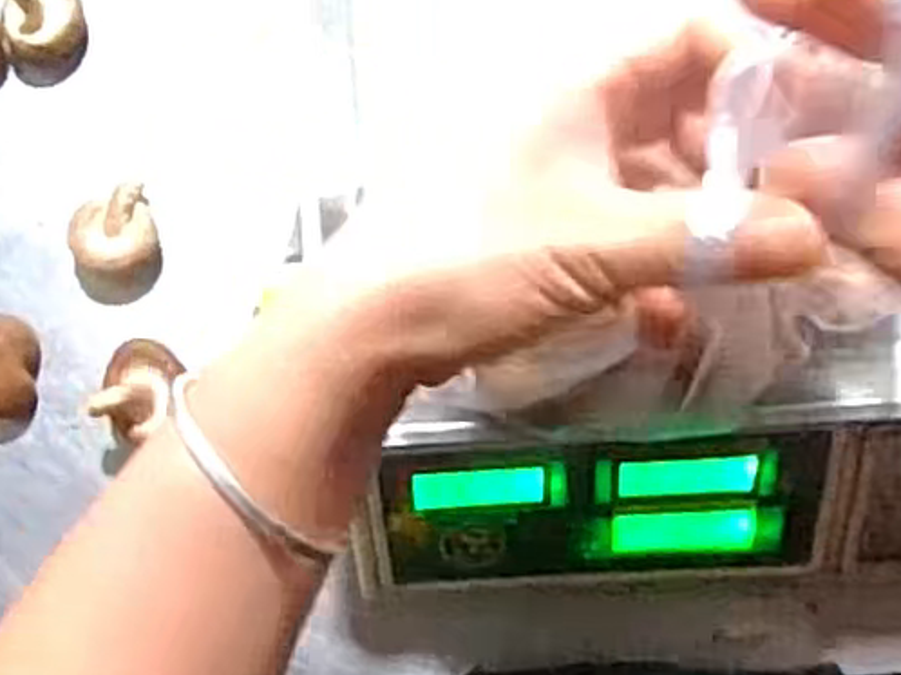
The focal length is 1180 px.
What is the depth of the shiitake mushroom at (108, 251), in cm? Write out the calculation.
Opposite edges: (100, 197), (133, 301)
True span ≈ 5.4 cm
Span in the image = √((133 - 100)² + (301 - 197)²) = 109 px
Distance from the camera = focal length · true span / span in the image = 1180 · 5.4 / 109 = 58.5 cm
